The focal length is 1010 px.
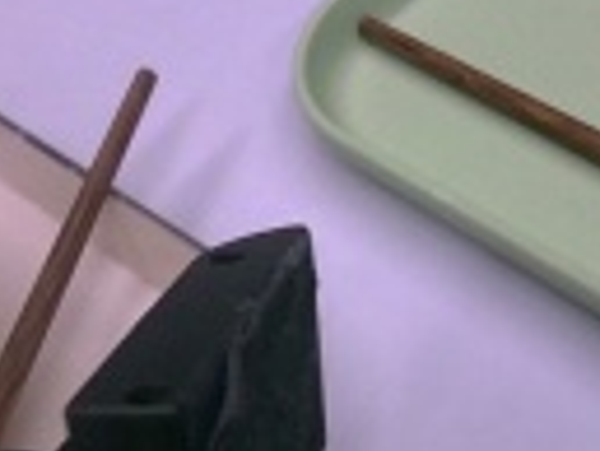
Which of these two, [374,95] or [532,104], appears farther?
[374,95]

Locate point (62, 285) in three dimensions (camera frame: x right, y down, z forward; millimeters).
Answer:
(-46, 13, 220)

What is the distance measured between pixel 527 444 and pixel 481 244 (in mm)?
49

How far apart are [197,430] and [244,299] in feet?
0.063

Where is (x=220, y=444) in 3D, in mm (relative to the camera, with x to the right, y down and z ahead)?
(-6, 17, 81)

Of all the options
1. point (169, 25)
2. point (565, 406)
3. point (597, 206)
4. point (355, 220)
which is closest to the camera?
point (565, 406)

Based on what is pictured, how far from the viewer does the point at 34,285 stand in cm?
22.0

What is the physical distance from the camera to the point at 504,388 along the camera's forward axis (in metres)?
0.189

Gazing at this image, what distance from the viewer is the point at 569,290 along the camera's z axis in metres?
0.192

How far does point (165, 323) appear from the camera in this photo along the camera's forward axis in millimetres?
92

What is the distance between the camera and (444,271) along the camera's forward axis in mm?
210

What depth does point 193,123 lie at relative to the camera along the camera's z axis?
262 mm

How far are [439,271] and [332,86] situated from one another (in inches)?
2.32

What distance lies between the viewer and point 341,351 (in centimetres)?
20.6

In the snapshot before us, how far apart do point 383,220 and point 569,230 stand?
0.042 m

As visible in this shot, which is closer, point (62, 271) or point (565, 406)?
point (565, 406)

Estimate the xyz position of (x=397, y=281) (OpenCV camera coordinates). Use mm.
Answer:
(21, 12, 213)

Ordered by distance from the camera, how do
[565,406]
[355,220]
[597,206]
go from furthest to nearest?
[355,220]
[597,206]
[565,406]

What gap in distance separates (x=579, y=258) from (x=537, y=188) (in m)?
0.021

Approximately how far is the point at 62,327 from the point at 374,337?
6.9 centimetres

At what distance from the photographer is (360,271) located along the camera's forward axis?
0.712ft

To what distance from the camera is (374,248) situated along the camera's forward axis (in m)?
0.220

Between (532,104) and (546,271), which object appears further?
(532,104)
